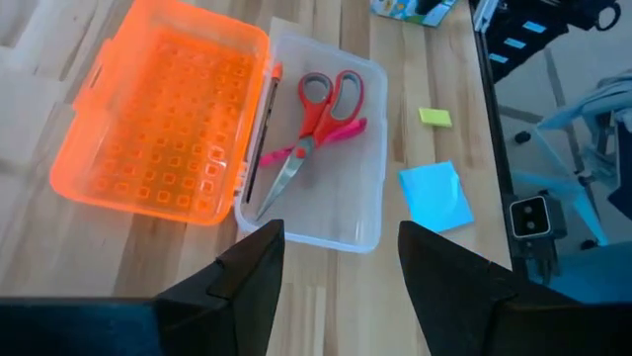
To be in line with the pink pen located at column 354, row 129, the fingertips should slide 2.8 centimeters to the right.
Measured sideways from the fingers, the position of the orange lid located at column 150, row 161 is 16.4 centimeters to the left.
The forward offset of the pink pen located at column 354, row 129 from the gripper's fingertips along the gripper's pointing direction is 25.6 centimeters.
From the fingertips, the distance to the red-handled scissors located at column 332, row 108 comes to 25.1 centimeters.
The remaining forward travel before the fingers are even with the orange lid located at column 150, row 161 is 18.3 centimeters.
